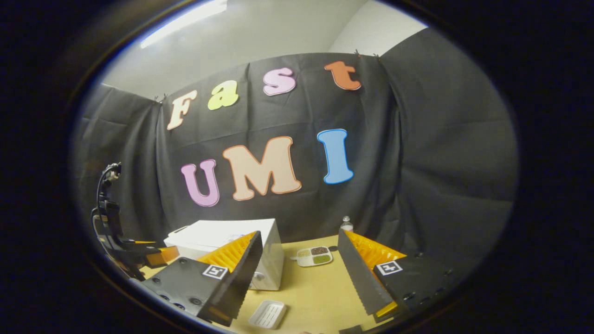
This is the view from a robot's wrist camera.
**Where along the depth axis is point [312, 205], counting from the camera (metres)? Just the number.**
0.724

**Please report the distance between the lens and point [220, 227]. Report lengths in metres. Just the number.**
0.510

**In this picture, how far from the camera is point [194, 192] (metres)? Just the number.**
0.726

